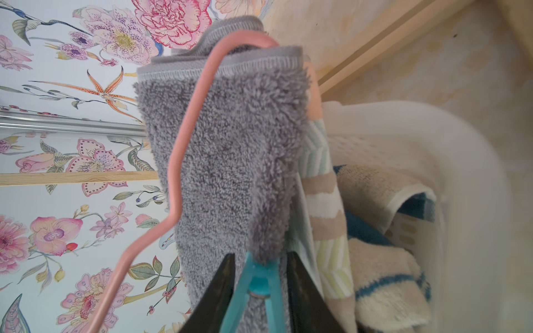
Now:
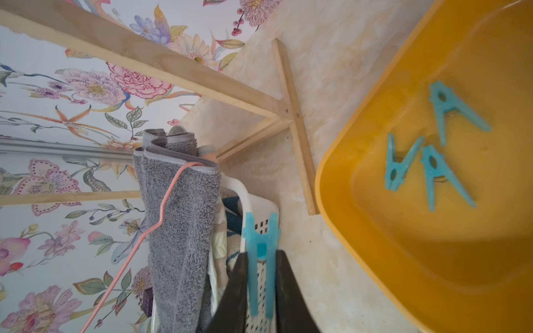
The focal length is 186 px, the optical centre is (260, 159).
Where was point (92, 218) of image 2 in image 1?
[138, 200]
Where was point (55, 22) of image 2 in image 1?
out of view
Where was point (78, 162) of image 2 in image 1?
[122, 141]
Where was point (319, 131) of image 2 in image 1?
out of view
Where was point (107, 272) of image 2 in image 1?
[155, 257]
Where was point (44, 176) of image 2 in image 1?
[92, 156]
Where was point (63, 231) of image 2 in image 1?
[112, 213]
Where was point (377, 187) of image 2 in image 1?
out of view
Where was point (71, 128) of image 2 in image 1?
[110, 101]
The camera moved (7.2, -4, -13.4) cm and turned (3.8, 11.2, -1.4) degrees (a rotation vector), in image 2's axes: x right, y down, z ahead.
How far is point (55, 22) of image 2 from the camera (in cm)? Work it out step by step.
Same point in image 1: out of view, so can't triangulate
Depth ≈ 10.6 cm
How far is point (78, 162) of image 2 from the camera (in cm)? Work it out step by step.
Same point in image 1: (122, 141)
Lens distortion: small
Corrected for the turn = (122, 141) rotated by (-3.8, -11.2, 1.4) degrees = (57, 147)
Shift in x = 57 - 78 = -21 px
Pixels from centre = 57 - 260 = -203 px
Depth = (focal length × move right - pixels from centre × move ahead) / shift = (186 × 7.2 - (-203) × (-13.4)) / (-21) = (1339.2 - 2720.2) / (-21) = -1381 / (-21) = 65.8 cm
